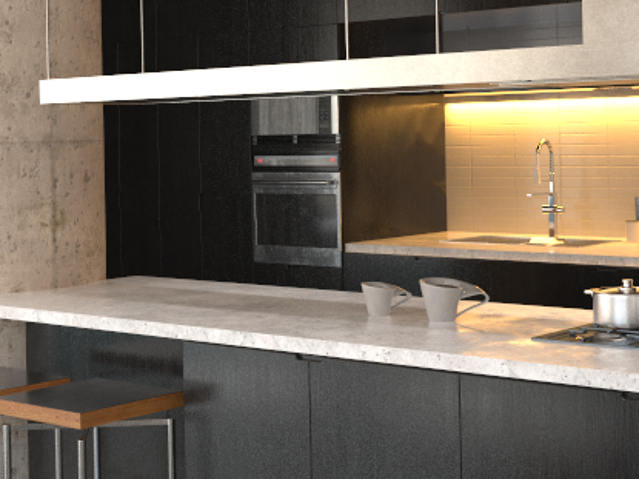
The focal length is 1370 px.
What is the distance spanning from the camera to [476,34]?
811cm

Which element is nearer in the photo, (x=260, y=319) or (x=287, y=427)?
(x=287, y=427)

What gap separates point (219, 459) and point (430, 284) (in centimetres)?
88

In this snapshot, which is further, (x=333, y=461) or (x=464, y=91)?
(x=464, y=91)

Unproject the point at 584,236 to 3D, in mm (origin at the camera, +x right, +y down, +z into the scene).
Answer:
(1499, -20, 7751)

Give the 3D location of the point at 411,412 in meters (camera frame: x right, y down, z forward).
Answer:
(0.26, 0.48, 3.89)

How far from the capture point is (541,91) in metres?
7.69

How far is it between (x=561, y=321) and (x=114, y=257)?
492cm

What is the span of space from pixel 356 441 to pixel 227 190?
425 centimetres

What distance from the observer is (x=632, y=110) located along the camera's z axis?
24.6 feet

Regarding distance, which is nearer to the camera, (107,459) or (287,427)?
(287,427)

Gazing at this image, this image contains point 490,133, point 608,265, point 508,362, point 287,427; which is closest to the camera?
point 508,362

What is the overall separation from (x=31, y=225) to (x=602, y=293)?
249cm

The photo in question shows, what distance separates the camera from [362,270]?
751 cm

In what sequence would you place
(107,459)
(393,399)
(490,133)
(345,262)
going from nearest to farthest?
(393,399)
(107,459)
(345,262)
(490,133)

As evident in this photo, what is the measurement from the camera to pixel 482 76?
12.8 ft

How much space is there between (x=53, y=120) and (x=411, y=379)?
7.70 feet

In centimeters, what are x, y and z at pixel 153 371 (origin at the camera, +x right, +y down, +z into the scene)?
(-61, 48, 509)

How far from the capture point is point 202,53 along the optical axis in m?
8.20

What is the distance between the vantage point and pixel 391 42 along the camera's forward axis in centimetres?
789

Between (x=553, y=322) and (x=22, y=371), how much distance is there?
79.8 inches

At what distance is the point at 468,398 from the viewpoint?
12.3ft

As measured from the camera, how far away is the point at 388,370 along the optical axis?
3937 mm
